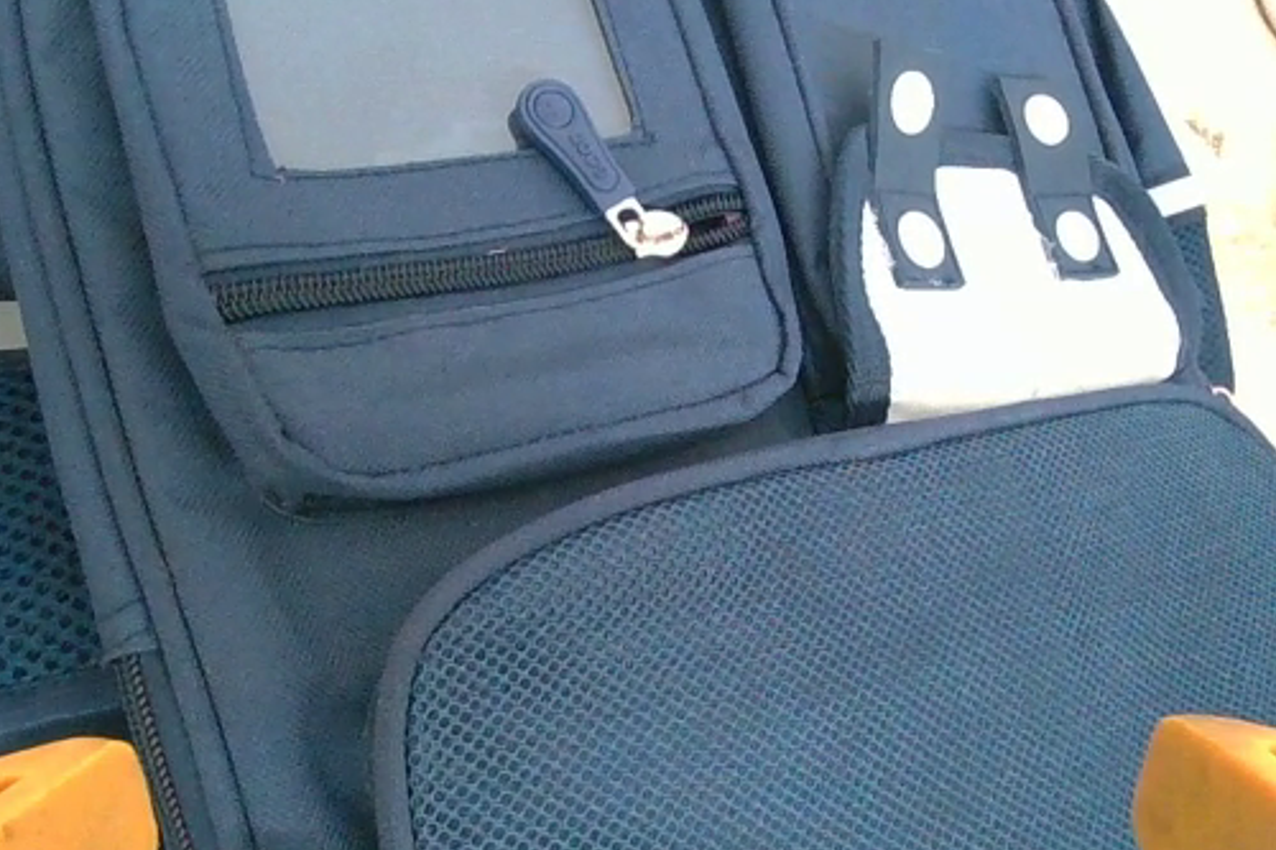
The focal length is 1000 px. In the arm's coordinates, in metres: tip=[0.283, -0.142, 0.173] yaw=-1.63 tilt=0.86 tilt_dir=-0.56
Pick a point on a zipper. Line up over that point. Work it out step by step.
Zipper: pixel (136, 693)
Going straight down, the gripper lands at: (460, 743)
Gap right in the picture ≈ -0.038 m
Gap up in the picture ≈ 0.006 m
Picture right, in the arm's axes = (cos(yaw), sin(yaw)) = (cos(-1.63), sin(-1.63)) = (-0.059, -0.998)
Picture up, in the arm's axes = (-sin(yaw), cos(yaw)) = (0.998, -0.059)
Move = gap right · picture right + gap up · picture up = -0.038 · (-0.059, -0.998) + 0.006 · (0.998, -0.059) = (0.008, 0.038) m
Goal = tip + move = (0.283, -0.142) + (0.008, 0.038) = (0.291, -0.104) m
Distance to move = √(0.008² + 0.038²) = 0.039 m
Lined up before moving (within 0.02 m)? 0.039 ≥ 0.02, so no
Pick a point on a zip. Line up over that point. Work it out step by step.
Zip: pixel (715, 220)
Going straight down, the gripper lands at: (460, 743)
Gap right in the picture ≈ 0.061 m
Gap up in the picture ≈ 0.103 m
Picture right, in the arm's axes = (cos(yaw), sin(yaw)) = (cos(-1.63), sin(-1.63)) = (-0.059, -0.998)
Picture up, in the arm's axes = (-sin(yaw), cos(yaw)) = (0.998, -0.059)
Move = gap right · picture right + gap up · picture up = 0.061 · (-0.059, -0.998) + 0.103 · (0.998, -0.059) = (0.099, -0.067) m
Goal = tip + move = (0.283, -0.142) + (0.099, -0.067) = (0.382, -0.209) m
Distance to move = √(0.099² + (-0.067)²) = 0.120 m
Lined up before moving (within 0.02 m)? 0.120 ≥ 0.02, so no
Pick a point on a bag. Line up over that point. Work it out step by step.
Bag: pixel (669, 491)
Going straight down, the gripper lands at: (460, 743)
Gap right in the picture ≈ 0.035 m
Gap up in the picture ≈ 0.038 m
Picture right, in the arm's axes = (cos(yaw), sin(yaw)) = (cos(-1.63), sin(-1.63)) = (-0.059, -0.998)
Picture up, in the arm's axes = (-sin(yaw), cos(yaw)) = (0.998, -0.059)
Move = gap right · picture right + gap up · picture up = 0.035 · (-0.059, -0.998) + 0.038 · (0.998, -0.059) = (0.036, -0.037) m
Goal = tip + move = (0.283, -0.142) + (0.036, -0.037) = (0.319, -0.179) m
Distance to move = √(0.036² + (-0.037)²) = 0.052 m
Lined up before moving (within 0.02 m)? 0.052 ≥ 0.02, so no
